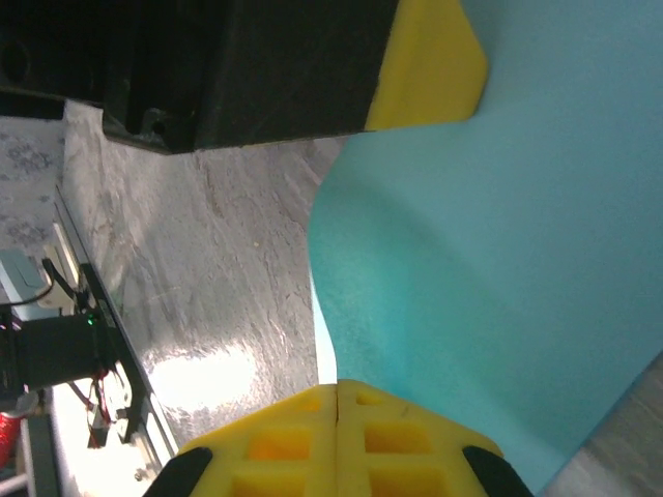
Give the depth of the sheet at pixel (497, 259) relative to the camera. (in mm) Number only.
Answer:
105
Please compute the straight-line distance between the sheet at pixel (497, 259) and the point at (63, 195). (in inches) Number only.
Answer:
23.5
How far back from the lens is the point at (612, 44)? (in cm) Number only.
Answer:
8.4
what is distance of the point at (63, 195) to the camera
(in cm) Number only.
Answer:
53.8
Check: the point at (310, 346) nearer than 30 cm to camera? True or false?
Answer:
true
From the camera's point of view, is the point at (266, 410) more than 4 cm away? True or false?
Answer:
true
